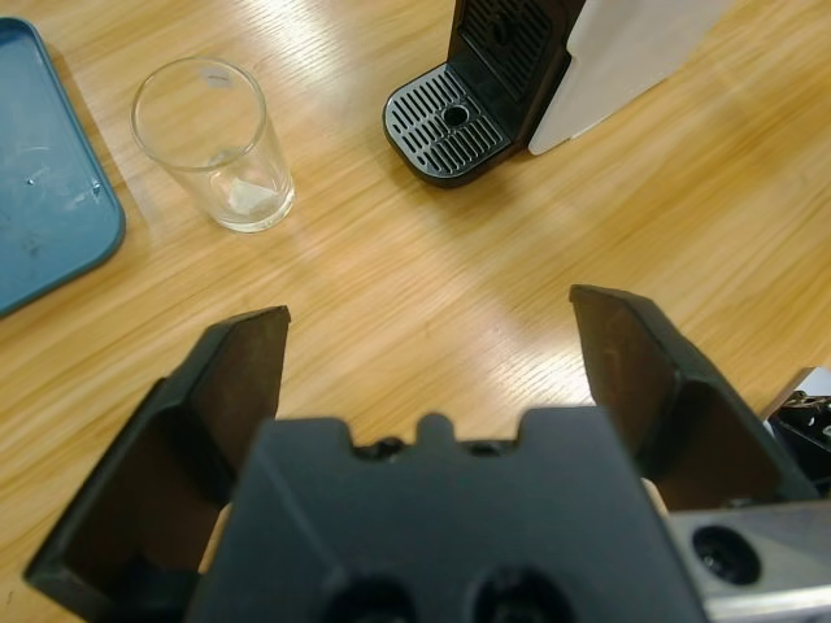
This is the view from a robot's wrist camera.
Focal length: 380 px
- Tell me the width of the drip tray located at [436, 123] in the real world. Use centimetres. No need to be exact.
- Around 9 centimetres
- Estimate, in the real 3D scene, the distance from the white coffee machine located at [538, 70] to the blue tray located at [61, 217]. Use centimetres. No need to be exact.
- Around 34 centimetres
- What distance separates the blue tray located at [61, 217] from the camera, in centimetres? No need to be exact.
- Around 27 centimetres
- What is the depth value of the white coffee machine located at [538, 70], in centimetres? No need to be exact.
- Around 23 centimetres
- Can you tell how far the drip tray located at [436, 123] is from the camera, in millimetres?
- Around 289 millimetres
